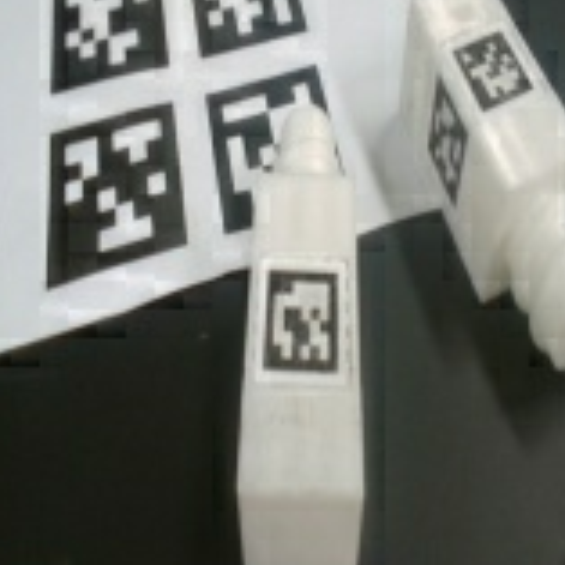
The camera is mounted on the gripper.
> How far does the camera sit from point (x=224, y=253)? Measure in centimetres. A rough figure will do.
Roughly 20 centimetres
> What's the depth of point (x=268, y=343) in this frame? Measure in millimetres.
Roughly 150 millimetres
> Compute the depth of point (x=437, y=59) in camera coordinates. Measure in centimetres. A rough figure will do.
Roughly 20 centimetres
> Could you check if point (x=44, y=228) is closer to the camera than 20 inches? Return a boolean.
True
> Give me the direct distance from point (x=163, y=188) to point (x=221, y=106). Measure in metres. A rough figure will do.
Roughly 0.03 metres
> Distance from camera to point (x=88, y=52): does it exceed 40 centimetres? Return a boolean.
False
